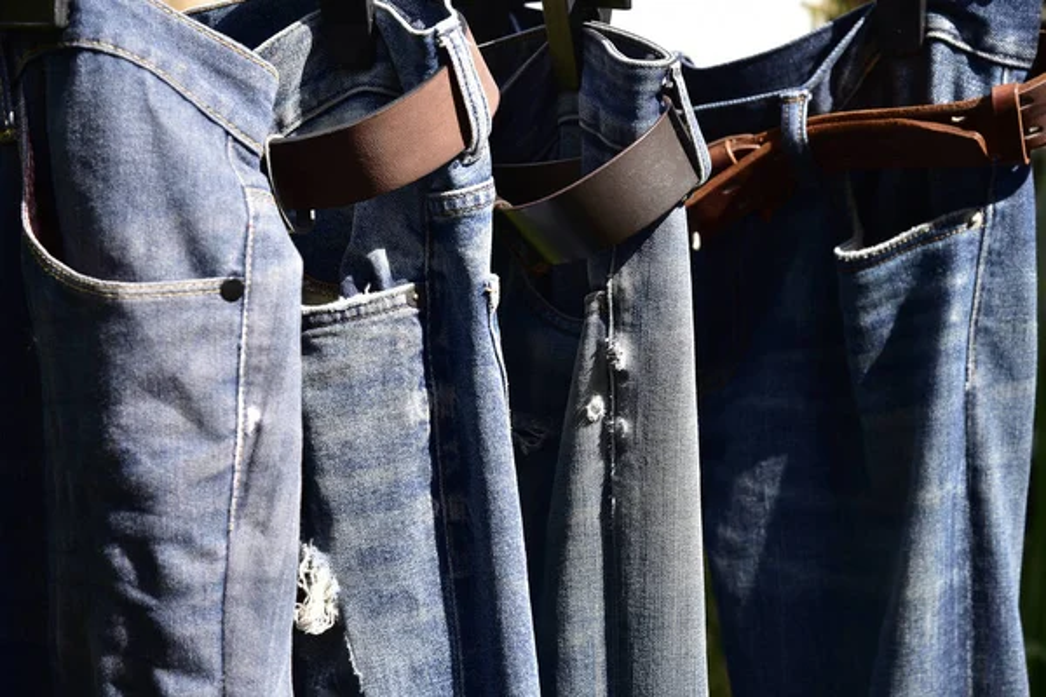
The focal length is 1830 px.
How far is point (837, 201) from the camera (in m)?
0.963
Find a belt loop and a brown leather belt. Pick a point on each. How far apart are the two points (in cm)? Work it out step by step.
Belt loop: pixel (466, 86), depth ~ 80.9 cm
Brown leather belt: pixel (377, 147), depth ~ 79.8 cm
Difference in the image plane ~ 4.8 cm
Depth difference = 80.9 - 79.8 = 1.1 cm
Straight-line distance = sqrt(difference in the image plane**2 + depth difference**2) = sqrt(4.8**2 + 1.1**2) = 4.9 cm
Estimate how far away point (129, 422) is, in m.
0.757
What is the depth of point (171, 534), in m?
0.762
